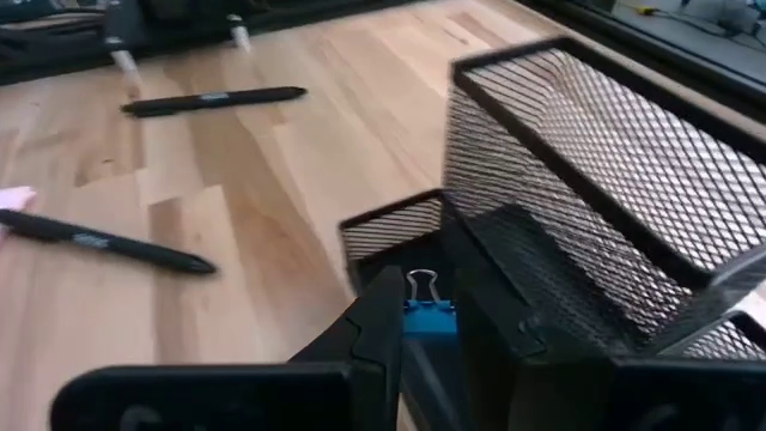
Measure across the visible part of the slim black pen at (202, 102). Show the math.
Real span ≈ 14.6 cm
Edges: (122, 111), (306, 91)
Span in the image = √((306 − 122)² + (111 − 91)²) = 185 px
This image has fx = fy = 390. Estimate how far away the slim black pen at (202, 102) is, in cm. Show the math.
Distance = focal length × real span ÷ span in the image = 390 × 14.6 ÷ 185 = 30.8 cm
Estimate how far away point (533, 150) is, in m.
0.11
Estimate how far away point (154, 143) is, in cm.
28.0
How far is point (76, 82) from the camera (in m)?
0.34
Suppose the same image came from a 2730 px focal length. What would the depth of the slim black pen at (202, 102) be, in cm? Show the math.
Distance = focal length × real span ÷ span in the image = 2730 × 14.6 ÷ 185 = 215.4 cm
